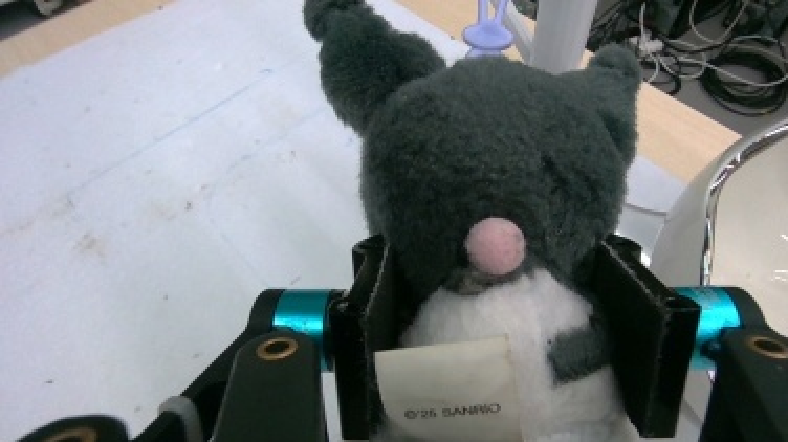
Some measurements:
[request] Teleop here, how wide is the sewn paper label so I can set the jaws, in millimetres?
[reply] 20 mm
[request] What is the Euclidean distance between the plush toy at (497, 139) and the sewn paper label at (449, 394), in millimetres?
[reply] 43 mm
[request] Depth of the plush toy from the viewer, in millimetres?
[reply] 78 mm
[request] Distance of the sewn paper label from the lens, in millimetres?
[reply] 69 mm
